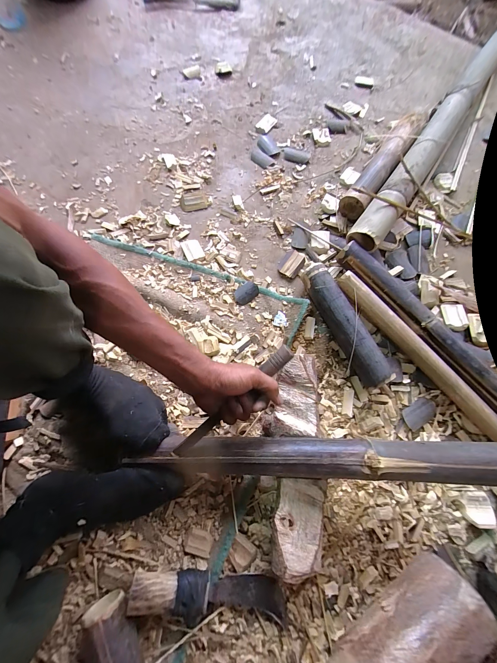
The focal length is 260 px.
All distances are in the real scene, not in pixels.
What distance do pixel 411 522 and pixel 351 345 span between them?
312 millimetres

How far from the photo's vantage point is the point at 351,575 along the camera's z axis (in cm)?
41.1

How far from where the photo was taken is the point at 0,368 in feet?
0.479

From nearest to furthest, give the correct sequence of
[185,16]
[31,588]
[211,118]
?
[31,588], [211,118], [185,16]

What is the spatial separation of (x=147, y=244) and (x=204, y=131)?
0.385m

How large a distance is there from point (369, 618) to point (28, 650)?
0.306 meters

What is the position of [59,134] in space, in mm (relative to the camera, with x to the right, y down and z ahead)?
(-494, -515, 666)

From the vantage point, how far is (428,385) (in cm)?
49.3

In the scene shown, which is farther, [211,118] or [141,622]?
[211,118]

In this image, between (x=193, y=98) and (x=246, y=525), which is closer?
(x=246, y=525)

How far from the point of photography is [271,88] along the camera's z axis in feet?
2.479

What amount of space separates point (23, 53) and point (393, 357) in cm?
129.2

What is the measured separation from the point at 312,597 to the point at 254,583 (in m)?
0.094

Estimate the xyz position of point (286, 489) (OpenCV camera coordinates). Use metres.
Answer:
(0.059, 0.248, 0.401)

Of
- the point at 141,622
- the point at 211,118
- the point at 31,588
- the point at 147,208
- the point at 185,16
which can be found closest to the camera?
the point at 31,588

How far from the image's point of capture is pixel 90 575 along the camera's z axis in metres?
0.398

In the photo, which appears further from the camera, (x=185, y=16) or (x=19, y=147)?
(x=185, y=16)

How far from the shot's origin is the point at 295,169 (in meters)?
0.666

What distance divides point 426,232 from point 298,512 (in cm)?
65.5

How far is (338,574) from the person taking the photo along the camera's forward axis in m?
0.408

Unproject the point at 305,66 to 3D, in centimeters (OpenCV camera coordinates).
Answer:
(17.4, -81.4, 78.5)

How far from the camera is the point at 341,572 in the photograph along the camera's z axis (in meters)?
0.409

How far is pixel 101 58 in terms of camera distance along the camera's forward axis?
0.760 m
